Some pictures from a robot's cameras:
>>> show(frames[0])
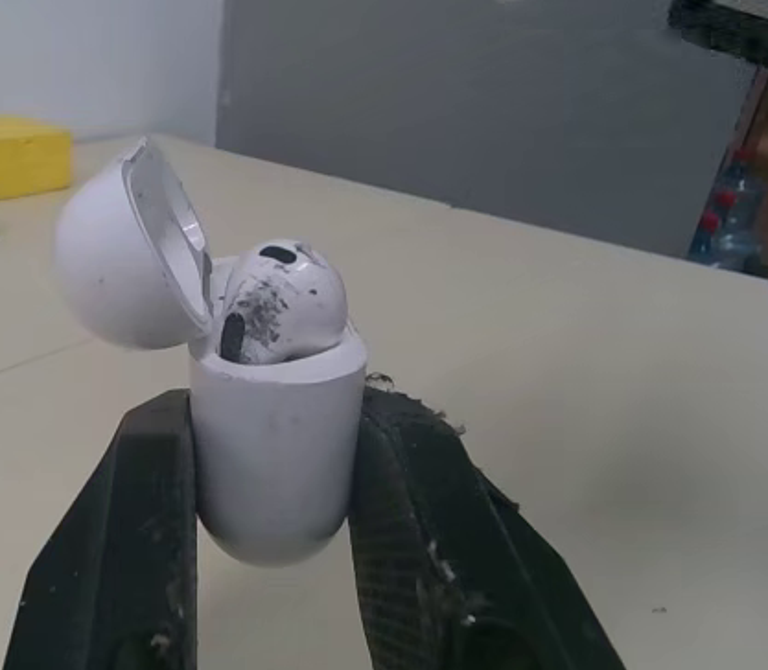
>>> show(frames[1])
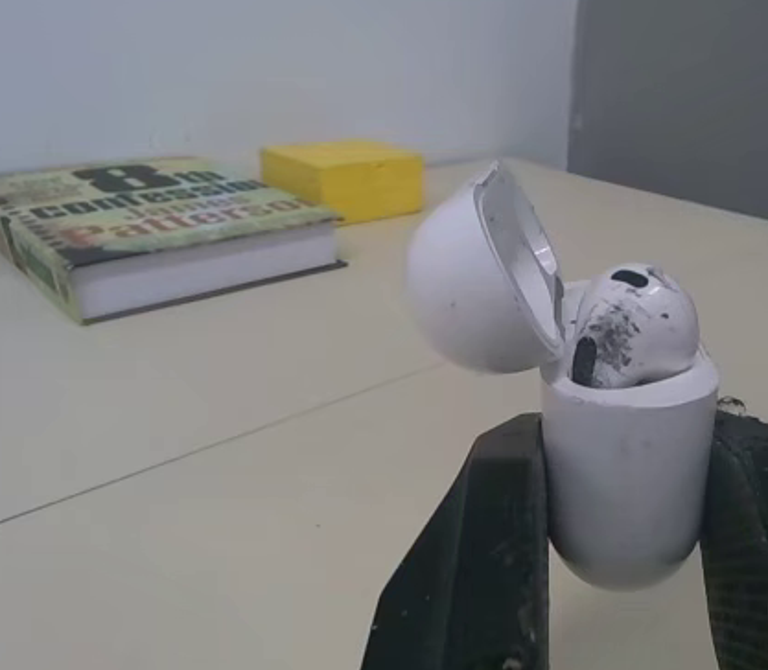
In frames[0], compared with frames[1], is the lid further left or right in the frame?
left

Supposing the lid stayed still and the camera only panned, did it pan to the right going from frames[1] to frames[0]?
yes

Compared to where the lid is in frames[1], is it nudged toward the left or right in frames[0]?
left

